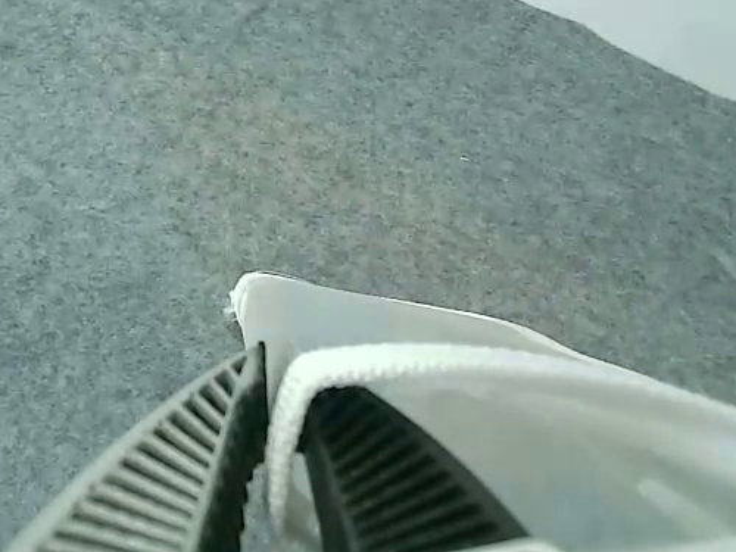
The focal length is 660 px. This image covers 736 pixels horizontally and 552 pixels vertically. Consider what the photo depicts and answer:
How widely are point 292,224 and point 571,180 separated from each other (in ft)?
0.486

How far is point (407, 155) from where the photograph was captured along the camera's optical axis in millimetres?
348

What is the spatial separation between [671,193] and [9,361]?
0.329 m

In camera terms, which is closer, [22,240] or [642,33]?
[22,240]

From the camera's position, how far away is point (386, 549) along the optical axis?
0.087 meters

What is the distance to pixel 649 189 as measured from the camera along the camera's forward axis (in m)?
0.355

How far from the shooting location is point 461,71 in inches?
14.95

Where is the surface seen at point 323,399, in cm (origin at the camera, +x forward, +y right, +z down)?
(12.0, -0.8, 2.2)

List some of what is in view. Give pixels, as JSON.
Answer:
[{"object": "white translucent pouch", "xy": [563, 443]}]

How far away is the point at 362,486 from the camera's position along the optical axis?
3.93 inches

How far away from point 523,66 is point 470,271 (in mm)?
140

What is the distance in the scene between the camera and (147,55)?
1.181 feet

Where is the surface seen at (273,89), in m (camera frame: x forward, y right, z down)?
(0.359, -0.051, -0.101)

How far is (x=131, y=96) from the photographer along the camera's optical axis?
0.346 meters

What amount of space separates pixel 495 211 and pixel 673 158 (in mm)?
108

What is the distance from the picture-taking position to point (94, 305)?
0.954ft
